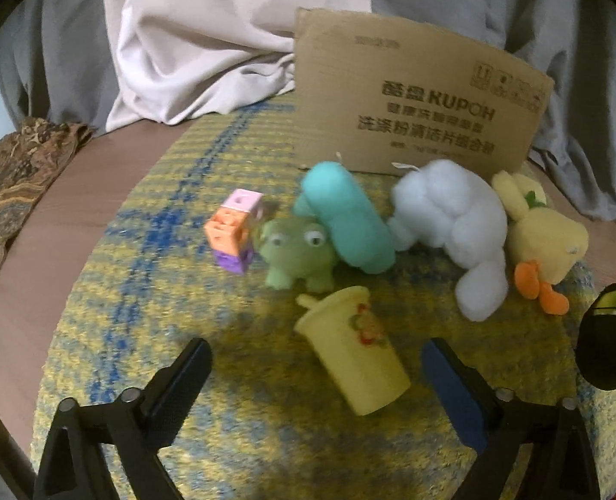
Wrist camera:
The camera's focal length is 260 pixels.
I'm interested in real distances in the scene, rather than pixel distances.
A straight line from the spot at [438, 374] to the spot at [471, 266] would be 0.09 metres long.
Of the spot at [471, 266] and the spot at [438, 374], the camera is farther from the spot at [471, 266].
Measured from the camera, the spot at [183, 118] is 0.36 metres away.
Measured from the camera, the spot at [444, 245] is 0.16 metres away.
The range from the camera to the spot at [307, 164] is 0.24 metres.
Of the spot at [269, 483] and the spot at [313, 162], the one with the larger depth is the spot at [313, 162].
